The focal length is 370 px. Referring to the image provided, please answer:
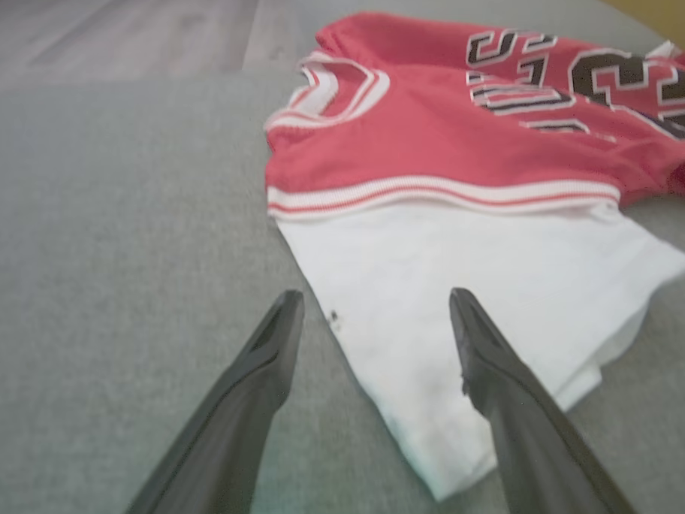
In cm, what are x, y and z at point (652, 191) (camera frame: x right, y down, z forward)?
(14.9, -3.2, 16.2)

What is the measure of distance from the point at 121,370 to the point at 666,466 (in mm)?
174

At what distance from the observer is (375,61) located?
1.007ft

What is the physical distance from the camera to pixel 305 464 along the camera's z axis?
0.337 ft

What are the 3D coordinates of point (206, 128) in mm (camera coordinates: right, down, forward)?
(-82, -78, 230)

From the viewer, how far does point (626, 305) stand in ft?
0.375

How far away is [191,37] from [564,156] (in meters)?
1.677

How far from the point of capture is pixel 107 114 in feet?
0.829

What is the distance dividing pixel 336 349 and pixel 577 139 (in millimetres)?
159

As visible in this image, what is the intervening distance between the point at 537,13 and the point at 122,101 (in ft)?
1.916

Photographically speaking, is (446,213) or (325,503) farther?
(446,213)

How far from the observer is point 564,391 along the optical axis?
0.105 m

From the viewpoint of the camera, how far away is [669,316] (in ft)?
0.427

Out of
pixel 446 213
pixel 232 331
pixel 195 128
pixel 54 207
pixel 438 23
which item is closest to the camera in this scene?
pixel 232 331

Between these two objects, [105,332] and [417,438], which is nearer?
[417,438]

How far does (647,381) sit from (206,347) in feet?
0.501

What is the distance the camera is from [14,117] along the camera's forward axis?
25.8 cm

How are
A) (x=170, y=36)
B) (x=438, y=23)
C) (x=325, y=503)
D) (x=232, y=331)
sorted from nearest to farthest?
(x=325, y=503), (x=232, y=331), (x=438, y=23), (x=170, y=36)

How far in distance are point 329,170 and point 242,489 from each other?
138 mm

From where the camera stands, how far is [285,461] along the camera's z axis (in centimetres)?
10.3

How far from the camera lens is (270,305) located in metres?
0.137

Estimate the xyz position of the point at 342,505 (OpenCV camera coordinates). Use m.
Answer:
(0.000, 0.067, 0.096)

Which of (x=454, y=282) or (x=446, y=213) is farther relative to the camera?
(x=446, y=213)
